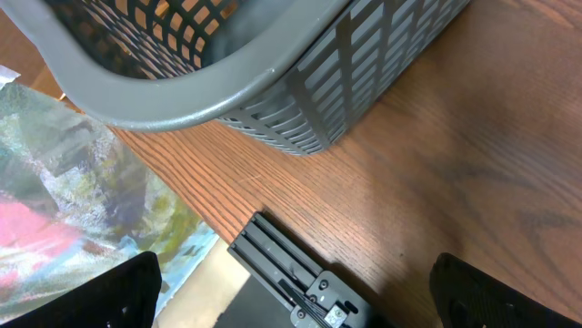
Question: Find the depth of the spot at pixel column 228, row 25. Tell me briefly.
Answer: The camera is 430 millimeters from the spot at pixel column 228, row 25.

Question: How far is the spot at pixel column 66, row 136 from where the picture was taken? Tell me briefly.
Answer: Somewhere near 502 millimeters.

Question: Looking at this photo, what's the depth of the spot at pixel column 346, row 196? Tell me briefly.
Answer: That's 354 millimeters.

Question: Can you tell if the spot at pixel column 299, row 266 is closer to the camera than the spot at pixel column 253, row 145?
Answer: Yes

Question: depth from camera for the spot at pixel column 411, row 200
Tell me briefly.
Answer: Close to 335 millimeters.

Question: What is the depth value of the spot at pixel column 205, row 221? Tell me briefly.
Answer: Around 394 millimeters.

Question: What's the spatial distance between the spot at pixel column 228, row 25 and the spot at pixel column 411, row 200? Tell me briefly.
Answer: 348 millimeters

